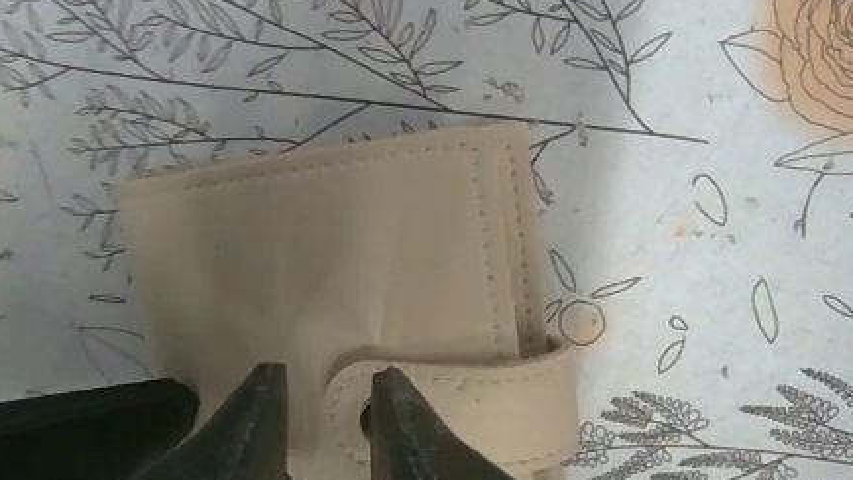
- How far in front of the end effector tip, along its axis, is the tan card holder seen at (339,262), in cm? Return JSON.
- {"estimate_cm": 2.3}
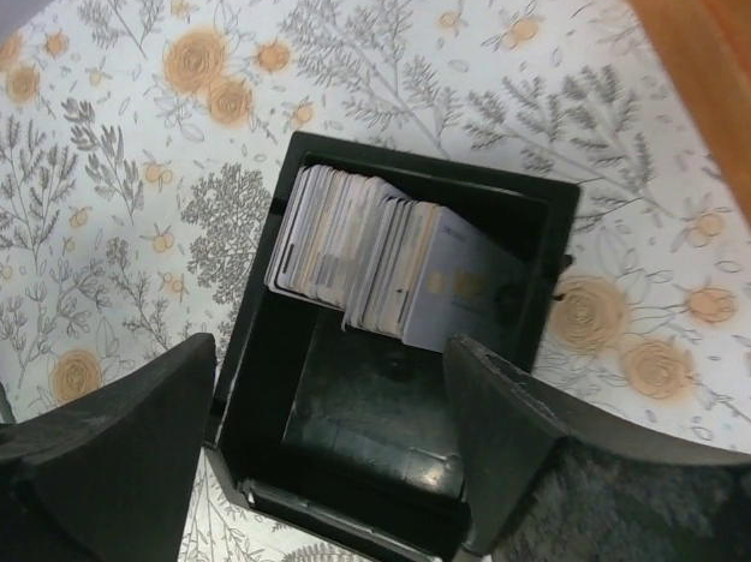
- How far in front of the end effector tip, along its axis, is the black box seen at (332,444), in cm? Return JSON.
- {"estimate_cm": 3.0}
